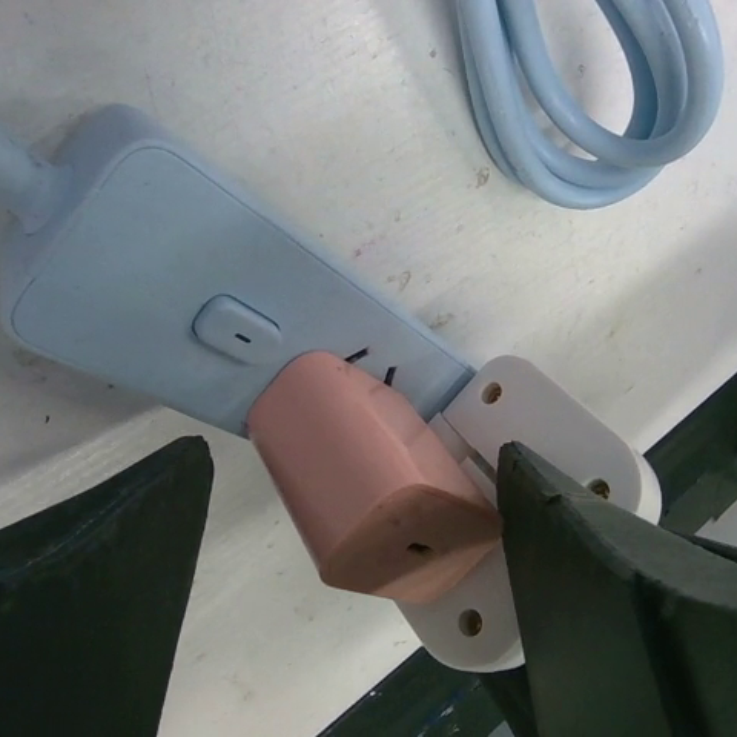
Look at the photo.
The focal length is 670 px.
The actual length of the pink plug located at (398, 522) is close to 2.3 in.
The estimated depth of the pink plug located at (398, 522) from the camera is 4.9 in.
